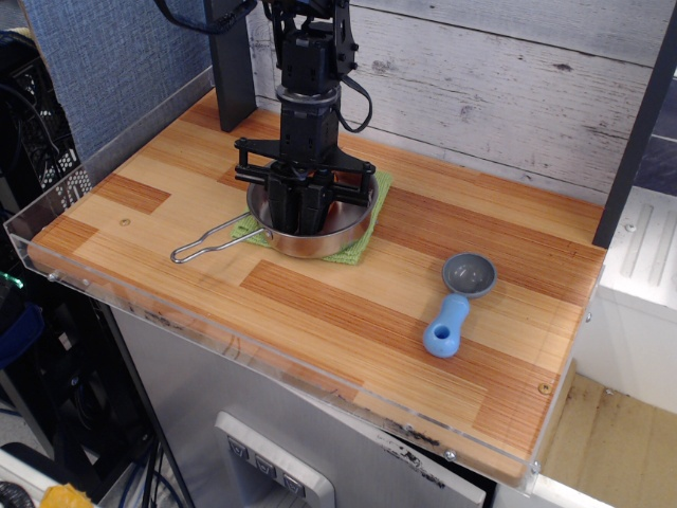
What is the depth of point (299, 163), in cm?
43.4
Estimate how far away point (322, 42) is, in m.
0.393
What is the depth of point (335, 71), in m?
0.405
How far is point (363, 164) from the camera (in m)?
0.436
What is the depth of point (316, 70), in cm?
39.9
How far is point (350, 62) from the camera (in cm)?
42.2
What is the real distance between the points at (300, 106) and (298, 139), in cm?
2.8
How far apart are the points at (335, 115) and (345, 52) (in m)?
0.051
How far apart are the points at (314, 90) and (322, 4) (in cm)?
6.0
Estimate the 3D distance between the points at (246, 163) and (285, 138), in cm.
4.5
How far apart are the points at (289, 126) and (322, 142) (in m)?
0.024
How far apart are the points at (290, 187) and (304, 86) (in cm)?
7.9
